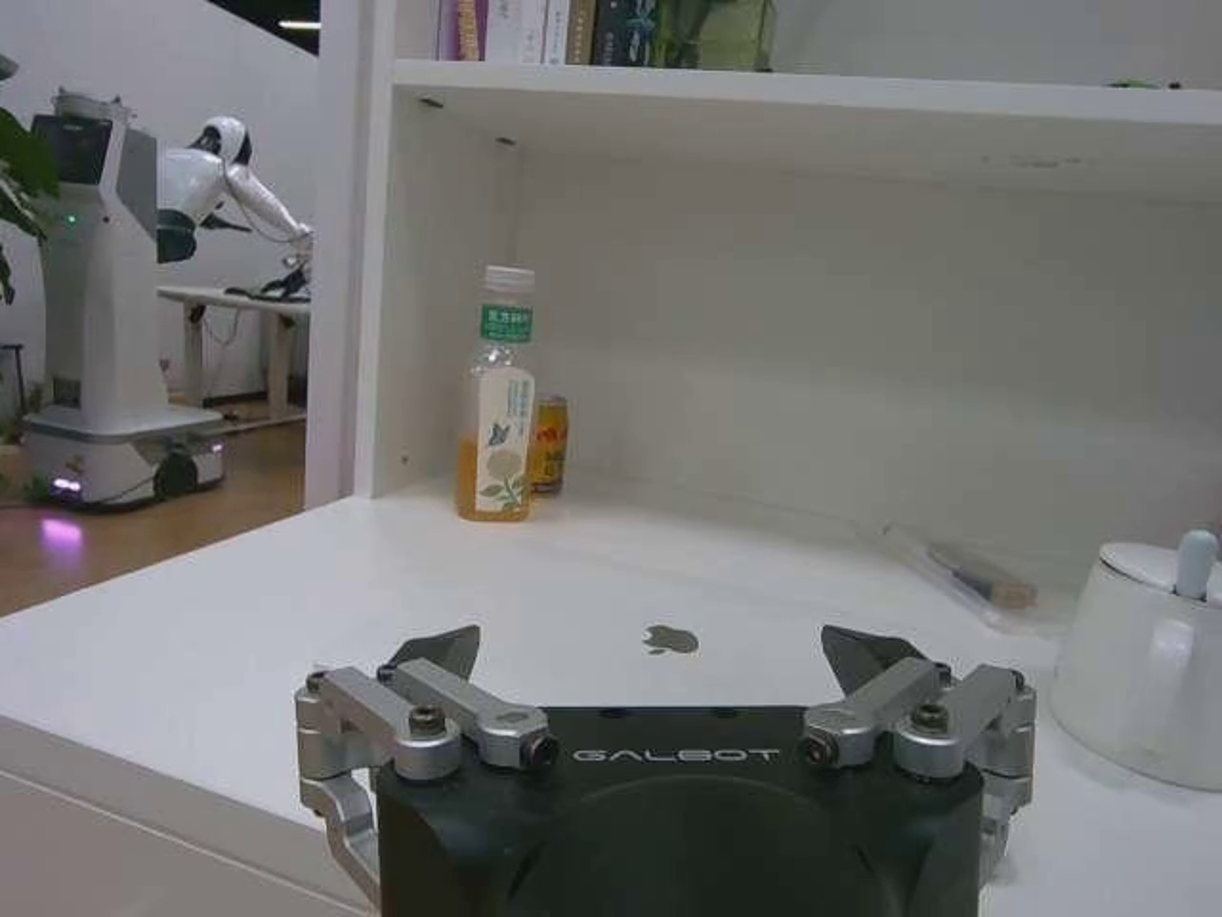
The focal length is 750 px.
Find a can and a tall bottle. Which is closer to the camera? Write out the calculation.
Can: pixel (554, 409), depth ≈ 68.7 cm
Tall bottle: pixel (499, 411), depth ≈ 59.3 cm
Depths: 59.3 < 68.7
Closer: tall bottle
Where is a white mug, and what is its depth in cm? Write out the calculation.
Location: (1138, 667)
Edge pixels: (1137, 545), (1137, 770)
Size in the image = 770 - 545 = 225 px
Physical size ≈ 11.3 cm
Distance from the camera = focal length × physical size / size in the image = 750 × 11.3 / 225 = 37.7 cm
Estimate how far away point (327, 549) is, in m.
0.517
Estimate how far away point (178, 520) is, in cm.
261.5
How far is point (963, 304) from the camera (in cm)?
68.8
